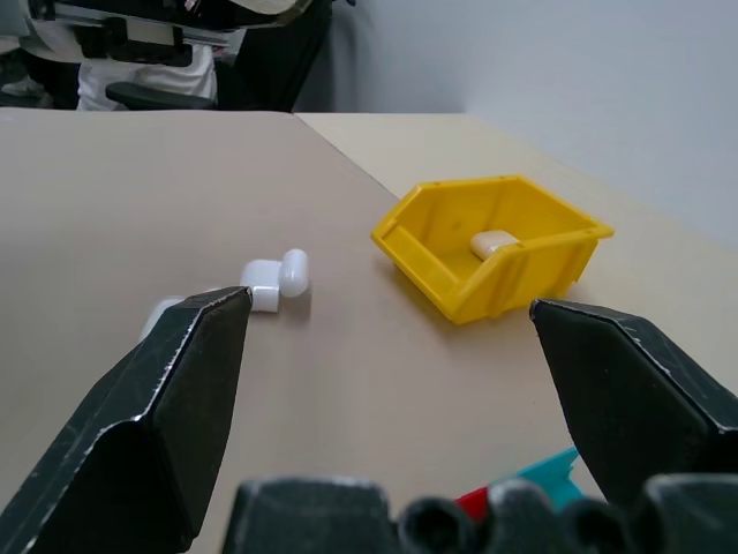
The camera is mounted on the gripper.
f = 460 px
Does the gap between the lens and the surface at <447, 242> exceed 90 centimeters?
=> Nope
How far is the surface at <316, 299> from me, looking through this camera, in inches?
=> 13.6
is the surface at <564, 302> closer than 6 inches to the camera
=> Yep
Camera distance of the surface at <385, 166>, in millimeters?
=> 601
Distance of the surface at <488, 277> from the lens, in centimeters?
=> 31.7
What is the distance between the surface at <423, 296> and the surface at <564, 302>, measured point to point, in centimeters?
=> 27.8
